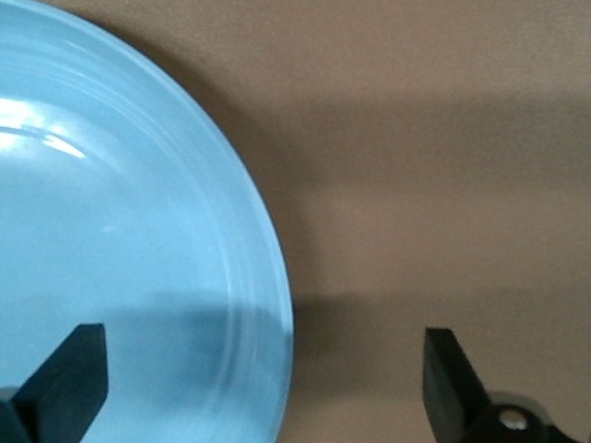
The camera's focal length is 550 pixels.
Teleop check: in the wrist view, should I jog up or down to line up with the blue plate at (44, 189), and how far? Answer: That's 44mm up, gripper frame.
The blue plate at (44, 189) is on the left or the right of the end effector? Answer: Easy: left.
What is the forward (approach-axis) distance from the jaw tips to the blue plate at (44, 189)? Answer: 11mm or so.
